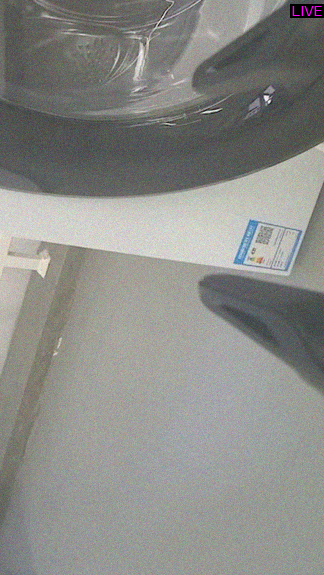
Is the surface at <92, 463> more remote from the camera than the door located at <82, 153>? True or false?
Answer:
true
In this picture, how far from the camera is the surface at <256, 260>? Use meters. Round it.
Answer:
approx. 0.66 m
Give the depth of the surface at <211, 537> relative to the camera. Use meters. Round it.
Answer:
approx. 0.86 m
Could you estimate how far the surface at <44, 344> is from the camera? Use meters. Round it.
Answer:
approx. 1.39 m
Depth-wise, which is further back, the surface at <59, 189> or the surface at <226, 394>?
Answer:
the surface at <226, 394>
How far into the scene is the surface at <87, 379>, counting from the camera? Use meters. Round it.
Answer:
approx. 1.25 m
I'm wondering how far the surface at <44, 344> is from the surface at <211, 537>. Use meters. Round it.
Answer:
approx. 0.72 m
